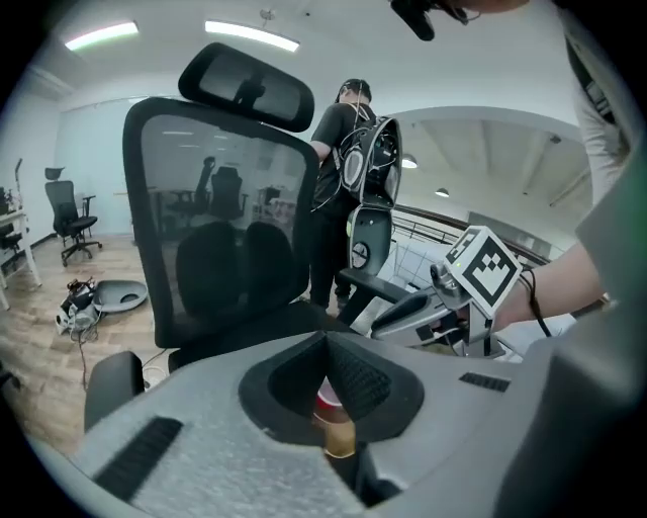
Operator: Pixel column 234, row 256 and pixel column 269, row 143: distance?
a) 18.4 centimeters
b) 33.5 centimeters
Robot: b)
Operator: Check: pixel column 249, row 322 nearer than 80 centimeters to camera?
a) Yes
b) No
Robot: a)
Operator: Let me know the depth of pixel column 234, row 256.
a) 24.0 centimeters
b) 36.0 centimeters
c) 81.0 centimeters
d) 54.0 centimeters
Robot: b)
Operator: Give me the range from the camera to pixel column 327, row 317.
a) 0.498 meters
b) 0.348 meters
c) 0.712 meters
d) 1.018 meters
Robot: a)
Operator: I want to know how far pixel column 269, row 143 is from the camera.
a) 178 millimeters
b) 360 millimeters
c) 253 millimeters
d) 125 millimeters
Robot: b)
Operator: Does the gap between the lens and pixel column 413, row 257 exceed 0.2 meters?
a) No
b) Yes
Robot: b)
